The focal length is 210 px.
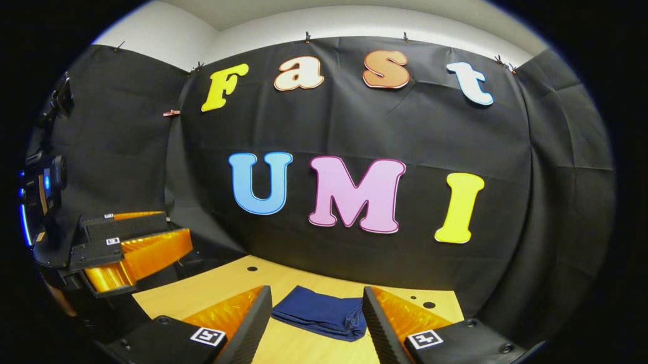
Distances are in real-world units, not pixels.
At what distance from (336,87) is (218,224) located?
1.022m

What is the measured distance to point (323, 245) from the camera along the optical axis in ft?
2.676

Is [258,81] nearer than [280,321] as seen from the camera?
No

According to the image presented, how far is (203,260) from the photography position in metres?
0.998

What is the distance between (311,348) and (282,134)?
90.5cm

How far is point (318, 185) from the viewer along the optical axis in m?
0.798

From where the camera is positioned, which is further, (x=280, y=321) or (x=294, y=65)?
(x=294, y=65)

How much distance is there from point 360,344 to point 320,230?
53.1 centimetres

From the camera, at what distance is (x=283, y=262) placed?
95.6 centimetres

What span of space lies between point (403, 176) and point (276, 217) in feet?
1.886

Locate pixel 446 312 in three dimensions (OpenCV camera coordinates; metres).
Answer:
(0.476, 0.538, 0.489)

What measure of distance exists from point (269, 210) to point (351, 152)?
45.9 cm

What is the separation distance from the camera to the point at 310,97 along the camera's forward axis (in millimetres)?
797

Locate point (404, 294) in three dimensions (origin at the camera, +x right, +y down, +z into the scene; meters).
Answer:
(0.344, 0.521, 0.656)

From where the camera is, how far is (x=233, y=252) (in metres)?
1.038

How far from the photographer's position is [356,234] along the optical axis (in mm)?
757

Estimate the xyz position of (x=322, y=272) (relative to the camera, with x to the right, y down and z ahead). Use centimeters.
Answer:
(-0.6, 48.5, 86.0)

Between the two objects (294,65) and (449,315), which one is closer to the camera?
(449,315)

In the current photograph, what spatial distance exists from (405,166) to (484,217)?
41.0 cm

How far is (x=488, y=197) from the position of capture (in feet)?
1.933

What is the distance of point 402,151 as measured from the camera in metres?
0.703
